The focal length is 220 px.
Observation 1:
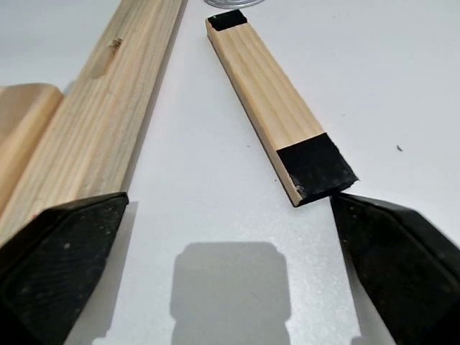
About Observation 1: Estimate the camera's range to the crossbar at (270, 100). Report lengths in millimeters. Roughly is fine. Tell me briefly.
Looks like 115 mm.

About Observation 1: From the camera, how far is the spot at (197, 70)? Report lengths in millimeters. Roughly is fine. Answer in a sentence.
It's about 150 mm away.

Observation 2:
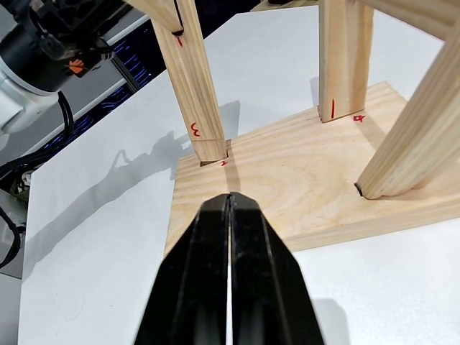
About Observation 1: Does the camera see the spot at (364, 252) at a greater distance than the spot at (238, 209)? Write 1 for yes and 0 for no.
0

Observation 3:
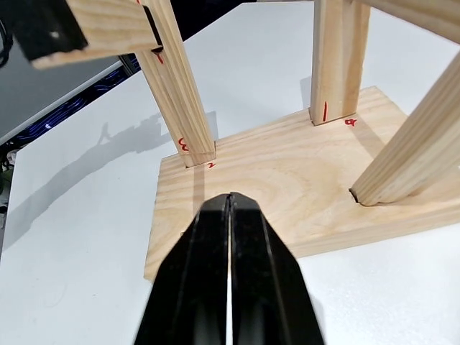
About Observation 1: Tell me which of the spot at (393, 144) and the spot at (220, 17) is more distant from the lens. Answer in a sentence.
My answer is the spot at (220, 17).

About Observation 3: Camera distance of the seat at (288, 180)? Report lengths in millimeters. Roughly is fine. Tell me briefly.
About 176 mm.

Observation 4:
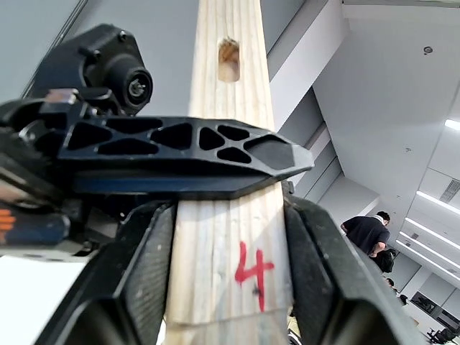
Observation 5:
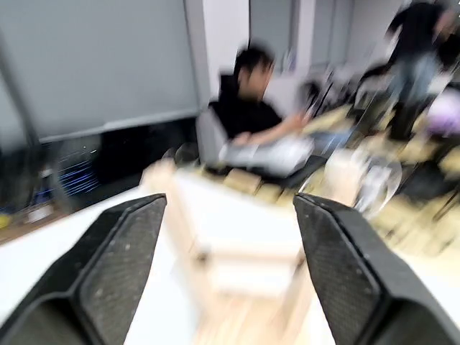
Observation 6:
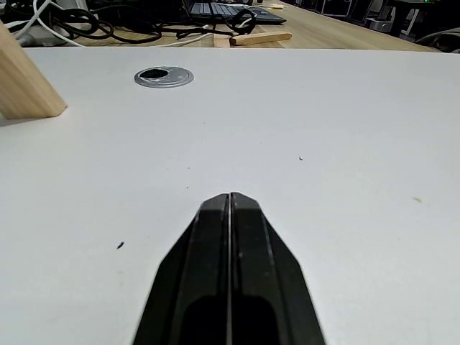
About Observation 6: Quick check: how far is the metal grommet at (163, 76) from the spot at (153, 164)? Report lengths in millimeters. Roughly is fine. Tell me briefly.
Approximately 154 mm.

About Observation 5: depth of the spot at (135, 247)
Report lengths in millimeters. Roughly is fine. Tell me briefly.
Estimated at 73 mm.

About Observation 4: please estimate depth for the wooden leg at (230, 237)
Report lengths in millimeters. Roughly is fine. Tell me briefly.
Close to 79 mm.

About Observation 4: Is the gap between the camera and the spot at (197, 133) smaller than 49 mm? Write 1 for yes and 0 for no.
0

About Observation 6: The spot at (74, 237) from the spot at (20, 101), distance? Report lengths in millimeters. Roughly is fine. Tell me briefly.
Somewhere around 146 mm.

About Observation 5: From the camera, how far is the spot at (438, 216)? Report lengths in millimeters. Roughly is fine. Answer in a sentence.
It's about 487 mm away.

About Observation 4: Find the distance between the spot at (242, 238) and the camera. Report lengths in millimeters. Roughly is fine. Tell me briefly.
Maybe 79 mm.

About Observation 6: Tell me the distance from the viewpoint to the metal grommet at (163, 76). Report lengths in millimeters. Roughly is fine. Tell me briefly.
Close to 248 mm.

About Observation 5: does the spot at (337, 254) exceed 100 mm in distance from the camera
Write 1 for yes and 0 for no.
0

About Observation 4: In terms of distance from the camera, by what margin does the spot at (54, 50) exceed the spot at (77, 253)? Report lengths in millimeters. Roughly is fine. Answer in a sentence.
It's 60 mm farther away.

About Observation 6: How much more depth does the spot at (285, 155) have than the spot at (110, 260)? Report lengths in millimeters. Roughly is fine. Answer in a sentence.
The spot at (285, 155) sits 59 mm further back.

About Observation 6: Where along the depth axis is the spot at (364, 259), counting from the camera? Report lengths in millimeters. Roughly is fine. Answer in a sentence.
I'd estimate 103 mm.

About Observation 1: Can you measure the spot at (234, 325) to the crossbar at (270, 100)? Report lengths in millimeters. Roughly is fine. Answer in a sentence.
I get 106 mm.

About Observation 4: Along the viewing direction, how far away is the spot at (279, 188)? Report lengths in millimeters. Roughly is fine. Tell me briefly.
Approximately 88 mm.

